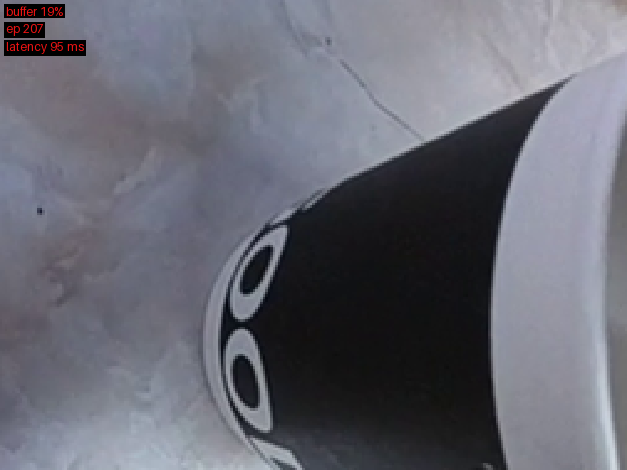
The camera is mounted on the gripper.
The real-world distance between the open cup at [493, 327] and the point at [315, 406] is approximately 4.5cm.
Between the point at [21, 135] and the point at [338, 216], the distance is 6.9cm.
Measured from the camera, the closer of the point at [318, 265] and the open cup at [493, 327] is the open cup at [493, 327].
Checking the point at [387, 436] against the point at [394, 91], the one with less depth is the point at [387, 436].
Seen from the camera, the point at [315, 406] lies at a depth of 12.4cm.
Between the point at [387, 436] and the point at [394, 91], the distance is 12.0cm.
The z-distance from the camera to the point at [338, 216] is 12.7cm.
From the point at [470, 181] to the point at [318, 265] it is 3.4cm.
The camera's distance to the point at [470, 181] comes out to 9.8cm.
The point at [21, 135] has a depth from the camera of 15.3cm.
